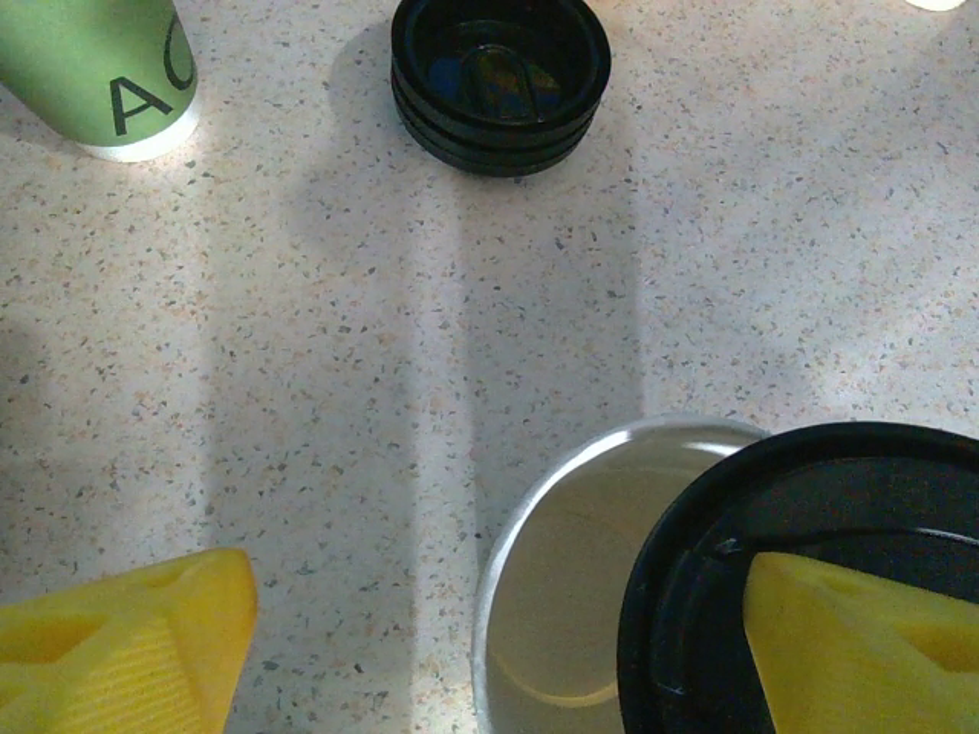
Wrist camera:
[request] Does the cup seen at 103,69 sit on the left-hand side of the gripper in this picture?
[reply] Yes.
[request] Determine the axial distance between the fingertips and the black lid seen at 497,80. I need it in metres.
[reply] About 0.214m, forward only.
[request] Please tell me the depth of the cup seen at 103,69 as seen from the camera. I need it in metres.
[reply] 0.210m, roughly.
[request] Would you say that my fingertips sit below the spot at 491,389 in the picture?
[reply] Yes.
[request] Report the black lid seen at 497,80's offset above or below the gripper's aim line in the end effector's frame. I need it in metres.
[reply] 0.067m up relative to the gripper axis.
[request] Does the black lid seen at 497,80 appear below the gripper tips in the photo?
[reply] No.
